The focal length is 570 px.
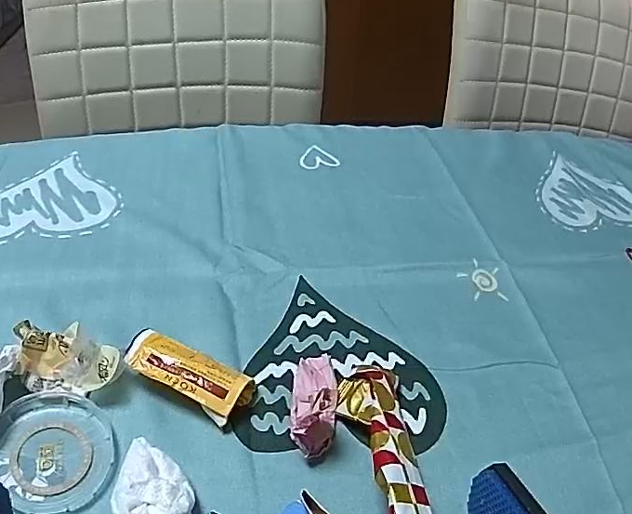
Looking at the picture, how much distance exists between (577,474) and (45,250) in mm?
467

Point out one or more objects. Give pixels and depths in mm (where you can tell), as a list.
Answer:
- pink wrapper [312, 415]: 315 mm
- yellow tube box [190, 383]: 348 mm
- glass ashtray [50, 457]

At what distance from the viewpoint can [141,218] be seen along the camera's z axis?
51.4 cm

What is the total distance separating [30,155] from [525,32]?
0.717 m

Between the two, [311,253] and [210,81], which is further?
[210,81]

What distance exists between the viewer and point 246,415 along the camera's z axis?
0.360m

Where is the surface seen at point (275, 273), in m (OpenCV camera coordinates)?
(-0.033, 0.014, 0.469)

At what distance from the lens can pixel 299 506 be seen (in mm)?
305

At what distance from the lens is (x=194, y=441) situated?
0.341 metres

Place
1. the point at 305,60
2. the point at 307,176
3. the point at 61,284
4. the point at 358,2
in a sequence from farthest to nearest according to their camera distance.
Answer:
1. the point at 358,2
2. the point at 305,60
3. the point at 307,176
4. the point at 61,284

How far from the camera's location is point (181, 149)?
61.8cm

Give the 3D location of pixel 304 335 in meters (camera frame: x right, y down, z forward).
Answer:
(-0.008, 0.058, 0.421)

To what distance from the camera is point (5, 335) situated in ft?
1.282

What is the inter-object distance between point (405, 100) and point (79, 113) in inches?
65.50

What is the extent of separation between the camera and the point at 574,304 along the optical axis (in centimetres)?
47.6

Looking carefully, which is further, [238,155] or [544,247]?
[238,155]

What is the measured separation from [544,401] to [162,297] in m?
0.304

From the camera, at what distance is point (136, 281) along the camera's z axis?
449 mm
